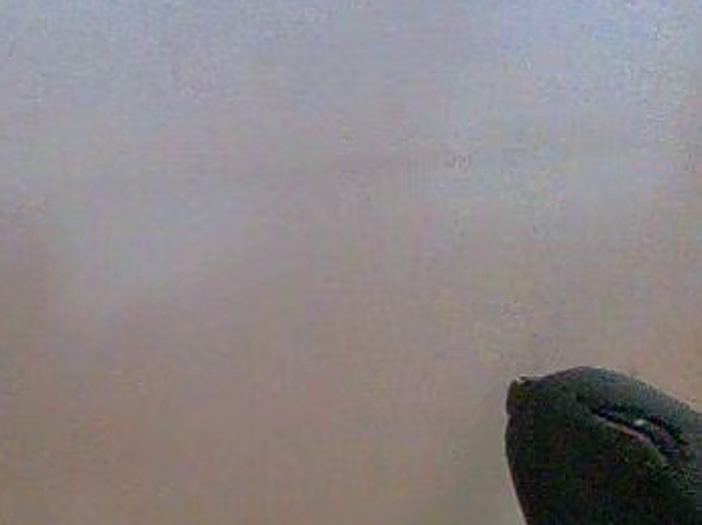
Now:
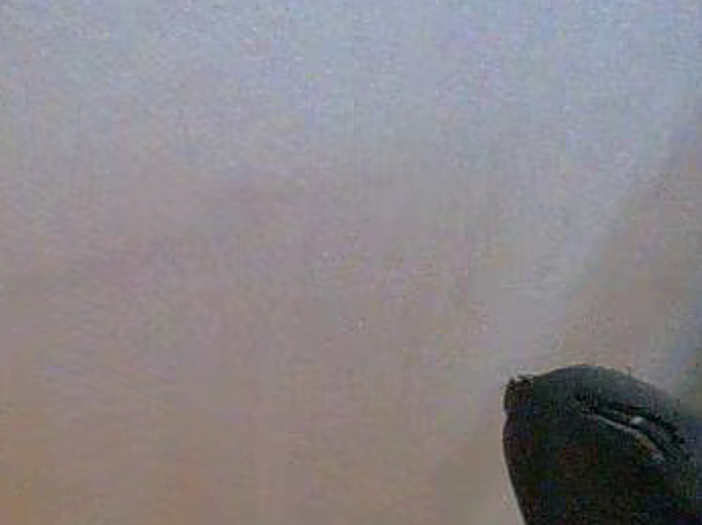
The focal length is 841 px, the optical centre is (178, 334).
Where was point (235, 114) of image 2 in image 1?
[473, 54]
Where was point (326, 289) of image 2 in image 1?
[522, 212]
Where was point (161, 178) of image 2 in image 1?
[415, 90]
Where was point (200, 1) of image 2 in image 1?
out of view
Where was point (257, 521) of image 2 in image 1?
[435, 415]
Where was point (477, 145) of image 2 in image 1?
[661, 117]
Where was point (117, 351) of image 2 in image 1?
[359, 217]
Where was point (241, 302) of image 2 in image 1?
[454, 203]
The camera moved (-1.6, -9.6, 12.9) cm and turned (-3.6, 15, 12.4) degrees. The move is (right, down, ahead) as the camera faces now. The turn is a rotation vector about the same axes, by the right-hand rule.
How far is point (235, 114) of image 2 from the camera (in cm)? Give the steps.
Same point in image 1: (473, 54)
Lens distortion: small
With the camera's turn undone = (473, 54) rotated by (3.6, -15, -12.4) degrees = (178, -24)
Shift in y = -24 − 114 = -138 px
Pixels from centre = -24 − 334 = -358 px
Depth = (focal length × move down − pixels from centre × move ahead) / shift = (841 × (-9.6) − (-358) × 12.9) / (-138) = (-8073.6 − (-4618.2)) / (-138) = -3455.4 / (-138) = 25.0 cm
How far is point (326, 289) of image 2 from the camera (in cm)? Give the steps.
Same point in image 1: (522, 212)
Lens distortion: small
With the camera's turn undone = (522, 212) rotated by (3.6, -15, -12.4) degrees = (252, 122)
Shift in y = 122 − 289 = -167 px
Pixels from centre = 122 − 334 = -212 px
Depth = (focal length × move down − pixels from centre × move ahead) / shift = (841 × (-9.6) − (-212) × 12.9) / (-167) = (-8073.6 − (-2734.8)) / (-167) = -5338.8 / (-167) = 32.0 cm
